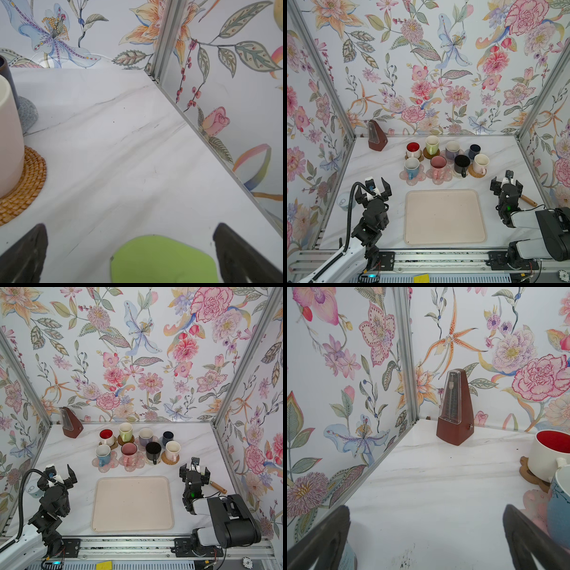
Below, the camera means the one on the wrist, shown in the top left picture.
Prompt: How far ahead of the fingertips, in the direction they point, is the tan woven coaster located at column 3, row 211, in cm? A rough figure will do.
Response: 6 centimetres.

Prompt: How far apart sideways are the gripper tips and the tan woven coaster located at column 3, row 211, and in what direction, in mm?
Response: 125 millimetres to the left.

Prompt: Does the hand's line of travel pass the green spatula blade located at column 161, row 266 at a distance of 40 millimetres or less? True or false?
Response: False.

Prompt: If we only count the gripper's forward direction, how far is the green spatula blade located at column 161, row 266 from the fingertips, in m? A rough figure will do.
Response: 0.03 metres.

